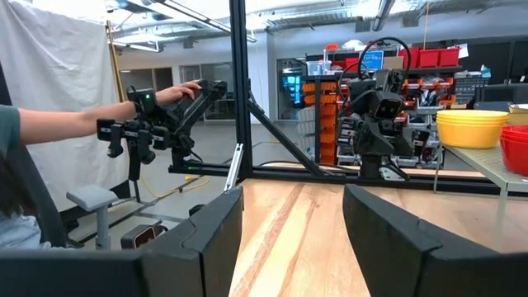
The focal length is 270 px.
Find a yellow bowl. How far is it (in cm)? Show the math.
Position in the image: (468, 136)
Endpoints: (468, 148), (469, 125)
Apparent size = √((469 - 468)² + (148 - 125)²) = 23 px
Physical size ≈ 4.4 cm
Distance = focal length · physical size / apparent size = 270 · 4.4 / 23 = 51.7 cm
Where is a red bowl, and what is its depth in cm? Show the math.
Position in the image: (514, 148)
Endpoints: (513, 140), (513, 172)
Apparent size = 172 - 140 = 32 px
Physical size ≈ 4.5 cm
Distance = focal length · physical size / apparent size = 270 · 4.5 / 32 = 38.0 cm
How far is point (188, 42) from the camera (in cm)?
512.0
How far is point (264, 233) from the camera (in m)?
0.504
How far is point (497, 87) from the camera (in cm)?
197.9
